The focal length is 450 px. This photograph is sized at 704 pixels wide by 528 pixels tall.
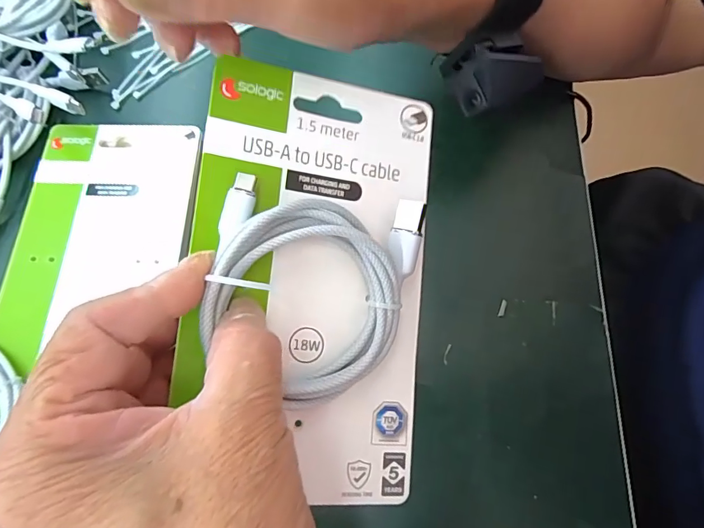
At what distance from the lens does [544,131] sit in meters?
0.301

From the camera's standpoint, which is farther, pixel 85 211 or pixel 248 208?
pixel 85 211

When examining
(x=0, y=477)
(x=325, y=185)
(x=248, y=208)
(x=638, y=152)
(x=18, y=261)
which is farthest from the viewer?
(x=638, y=152)

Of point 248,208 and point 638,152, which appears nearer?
point 248,208

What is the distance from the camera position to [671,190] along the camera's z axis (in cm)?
39.1

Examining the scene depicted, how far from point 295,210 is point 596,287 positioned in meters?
0.192

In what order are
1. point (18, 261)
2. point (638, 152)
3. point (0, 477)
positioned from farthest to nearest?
point (638, 152)
point (18, 261)
point (0, 477)

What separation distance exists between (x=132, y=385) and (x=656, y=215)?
41.3 cm

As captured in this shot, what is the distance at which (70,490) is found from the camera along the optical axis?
0.111 metres

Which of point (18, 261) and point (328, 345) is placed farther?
point (18, 261)

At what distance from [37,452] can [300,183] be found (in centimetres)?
12.8

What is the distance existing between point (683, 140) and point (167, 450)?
146.0 centimetres

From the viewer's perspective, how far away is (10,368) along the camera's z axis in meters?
0.231

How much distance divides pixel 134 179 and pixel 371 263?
0.180 metres

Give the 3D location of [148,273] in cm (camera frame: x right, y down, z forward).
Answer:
(-11.8, 0.6, 25.8)

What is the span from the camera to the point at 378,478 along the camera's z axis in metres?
0.187

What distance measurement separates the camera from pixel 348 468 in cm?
18.5

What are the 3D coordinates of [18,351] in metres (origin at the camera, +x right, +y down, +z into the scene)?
(-0.179, 0.047, 0.240)

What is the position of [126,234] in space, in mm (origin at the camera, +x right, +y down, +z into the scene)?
(-135, -18, 267)

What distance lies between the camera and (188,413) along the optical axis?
0.434 feet

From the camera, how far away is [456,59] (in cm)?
25.5

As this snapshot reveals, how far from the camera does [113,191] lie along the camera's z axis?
0.276m

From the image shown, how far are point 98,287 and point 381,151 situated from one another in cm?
17.6
